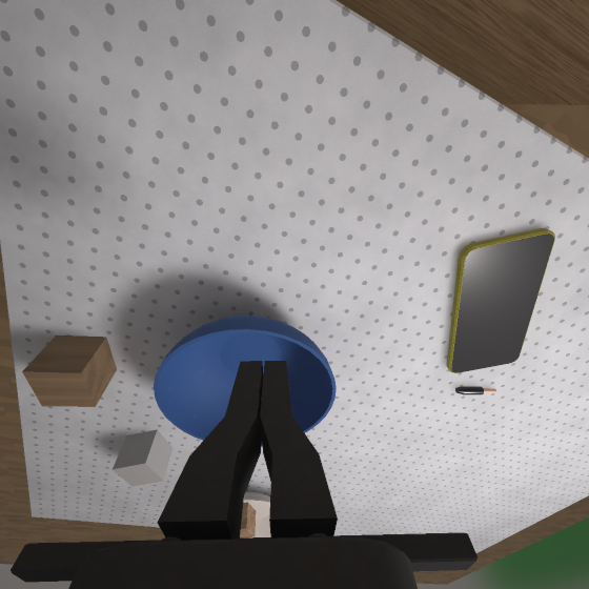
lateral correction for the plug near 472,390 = right
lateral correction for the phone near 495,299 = right
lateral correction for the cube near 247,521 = left
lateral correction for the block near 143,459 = left
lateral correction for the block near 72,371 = left
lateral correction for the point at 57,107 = left
